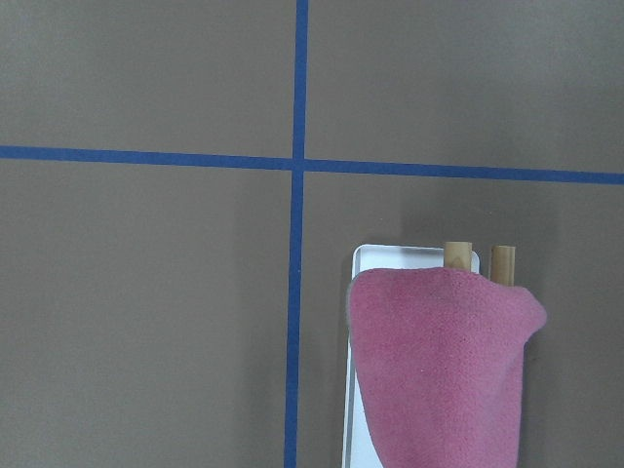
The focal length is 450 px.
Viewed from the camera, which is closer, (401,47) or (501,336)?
(501,336)

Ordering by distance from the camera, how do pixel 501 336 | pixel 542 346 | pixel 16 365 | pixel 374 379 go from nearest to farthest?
pixel 501 336
pixel 374 379
pixel 16 365
pixel 542 346

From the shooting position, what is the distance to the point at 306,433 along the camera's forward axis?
37.3 cm

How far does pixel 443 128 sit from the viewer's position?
15.45 inches

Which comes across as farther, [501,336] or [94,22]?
[94,22]

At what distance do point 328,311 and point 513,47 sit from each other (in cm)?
28.4

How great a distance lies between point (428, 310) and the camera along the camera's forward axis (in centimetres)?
25.0

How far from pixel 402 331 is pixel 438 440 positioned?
60mm

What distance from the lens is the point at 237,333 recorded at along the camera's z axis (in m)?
0.372

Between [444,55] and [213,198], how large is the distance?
235 mm

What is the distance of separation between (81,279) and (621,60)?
506mm

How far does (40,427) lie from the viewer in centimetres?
35.7

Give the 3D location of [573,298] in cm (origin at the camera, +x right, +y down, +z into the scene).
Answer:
(22.8, 5.4, 39.6)

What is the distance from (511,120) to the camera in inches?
15.65

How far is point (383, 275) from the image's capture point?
0.916ft

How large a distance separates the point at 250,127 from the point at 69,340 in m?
0.226

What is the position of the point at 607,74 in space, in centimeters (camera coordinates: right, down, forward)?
(26.6, -14.6, 40.6)

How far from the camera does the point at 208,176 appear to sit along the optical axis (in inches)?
14.78

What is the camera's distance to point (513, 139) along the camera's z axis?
15.62 inches

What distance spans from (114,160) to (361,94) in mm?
213

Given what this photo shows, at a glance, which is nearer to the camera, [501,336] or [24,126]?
[501,336]

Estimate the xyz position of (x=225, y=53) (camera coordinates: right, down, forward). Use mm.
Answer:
(-73, -154, 381)

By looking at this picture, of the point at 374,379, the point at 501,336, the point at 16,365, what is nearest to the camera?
the point at 501,336
